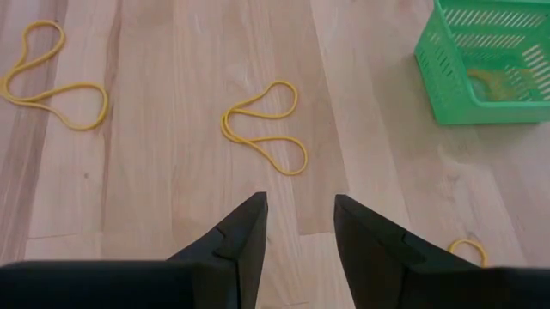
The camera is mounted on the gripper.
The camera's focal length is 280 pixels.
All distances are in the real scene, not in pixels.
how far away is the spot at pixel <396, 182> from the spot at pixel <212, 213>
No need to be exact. 16 cm
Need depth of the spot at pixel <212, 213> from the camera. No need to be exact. Roughly 21 cm.
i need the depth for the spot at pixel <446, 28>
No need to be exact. Maybe 23 cm.
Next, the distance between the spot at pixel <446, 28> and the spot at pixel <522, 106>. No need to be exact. Roughly 9 cm.
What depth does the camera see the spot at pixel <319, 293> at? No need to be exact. About 20 cm.
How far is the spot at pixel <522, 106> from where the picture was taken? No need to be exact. It's about 21 cm away.
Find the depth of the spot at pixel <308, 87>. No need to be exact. The spot at pixel <308, 87> sits about 26 cm away.
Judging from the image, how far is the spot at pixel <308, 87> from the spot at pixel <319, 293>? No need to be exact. 17 cm
